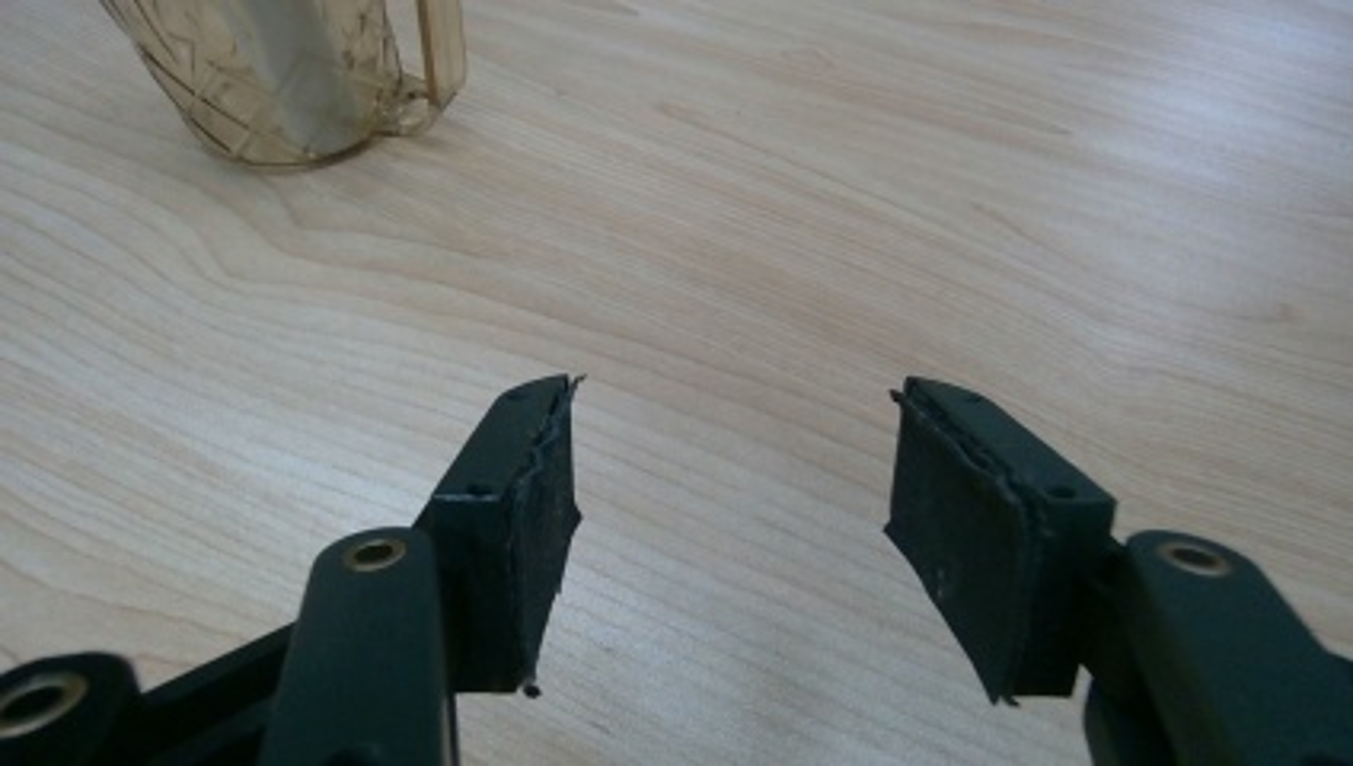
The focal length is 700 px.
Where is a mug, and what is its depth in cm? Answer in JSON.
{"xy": [285, 81], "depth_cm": 20.2}
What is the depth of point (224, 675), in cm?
6.3
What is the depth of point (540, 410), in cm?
9.2
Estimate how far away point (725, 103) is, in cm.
25.4
